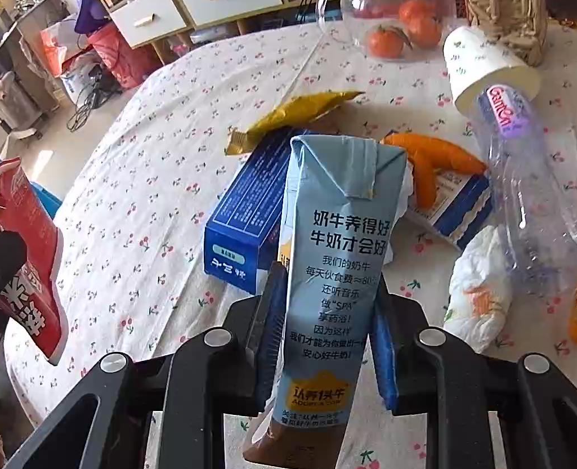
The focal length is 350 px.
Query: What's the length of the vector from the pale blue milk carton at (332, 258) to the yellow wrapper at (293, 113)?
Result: About 0.206 m
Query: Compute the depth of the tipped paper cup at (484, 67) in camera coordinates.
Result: About 0.219 m
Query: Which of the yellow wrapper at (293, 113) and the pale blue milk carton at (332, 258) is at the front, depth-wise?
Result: The pale blue milk carton
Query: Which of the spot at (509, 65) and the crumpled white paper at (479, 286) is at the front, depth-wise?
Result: The crumpled white paper at (479, 286)
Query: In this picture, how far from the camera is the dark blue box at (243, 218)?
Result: About 0.248 m
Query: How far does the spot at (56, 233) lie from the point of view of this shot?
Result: About 0.215 m
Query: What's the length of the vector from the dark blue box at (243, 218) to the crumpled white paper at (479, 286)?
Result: About 0.163 m
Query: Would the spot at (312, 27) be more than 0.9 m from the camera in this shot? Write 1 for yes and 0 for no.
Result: 0
